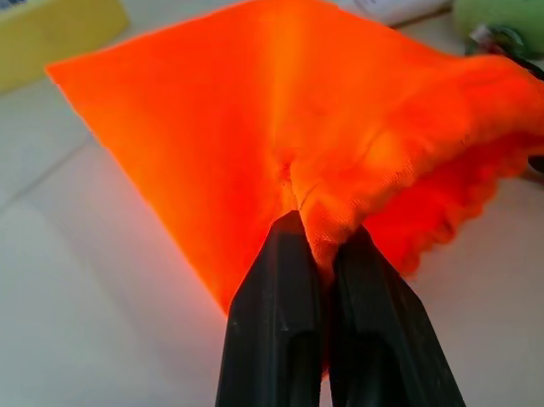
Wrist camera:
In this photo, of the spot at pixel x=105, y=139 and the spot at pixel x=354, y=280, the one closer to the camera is the spot at pixel x=354, y=280.
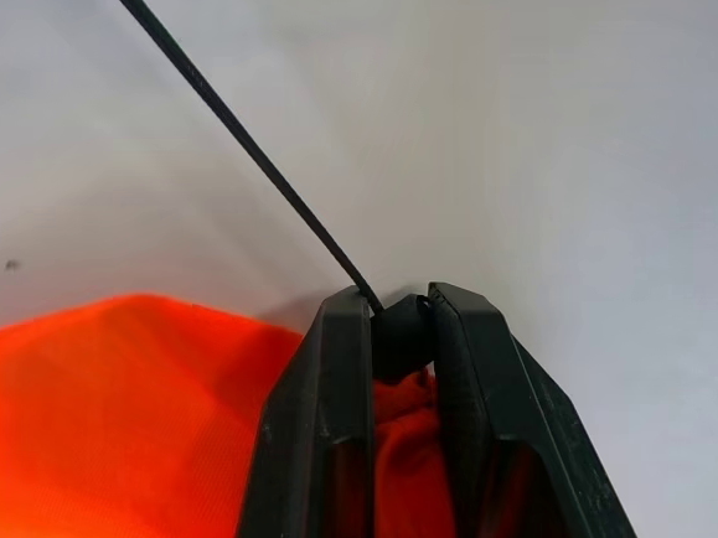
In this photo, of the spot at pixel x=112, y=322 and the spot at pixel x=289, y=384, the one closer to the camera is the spot at pixel x=289, y=384.
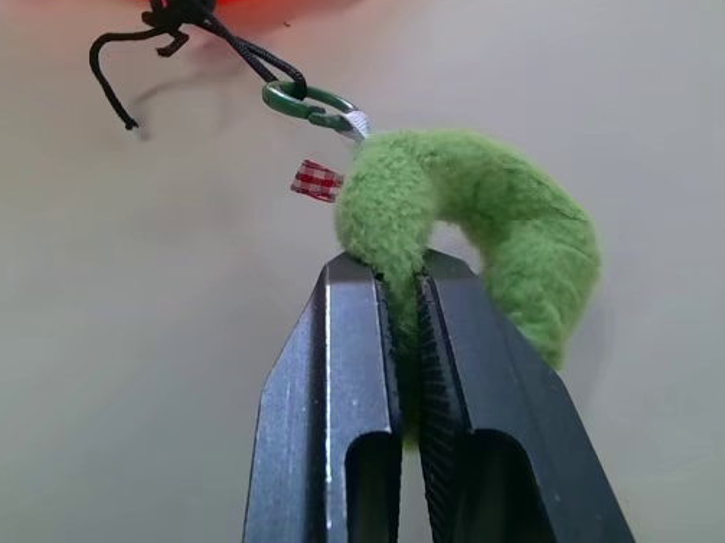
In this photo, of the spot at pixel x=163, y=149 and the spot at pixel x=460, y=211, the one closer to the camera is the spot at pixel x=460, y=211.
